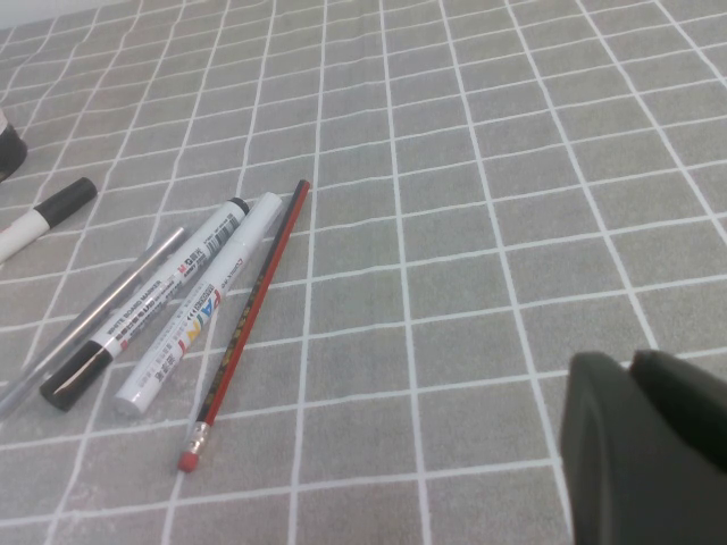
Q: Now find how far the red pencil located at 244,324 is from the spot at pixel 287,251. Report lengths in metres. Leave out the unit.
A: 0.059
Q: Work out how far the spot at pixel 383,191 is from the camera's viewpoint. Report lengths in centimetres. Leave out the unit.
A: 38.7
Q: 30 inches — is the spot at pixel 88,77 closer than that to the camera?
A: Yes.
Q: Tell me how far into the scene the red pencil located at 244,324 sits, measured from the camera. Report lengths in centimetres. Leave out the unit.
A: 32.4
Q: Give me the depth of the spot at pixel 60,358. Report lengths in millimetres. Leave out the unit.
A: 339
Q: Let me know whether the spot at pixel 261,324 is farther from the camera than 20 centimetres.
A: Yes.
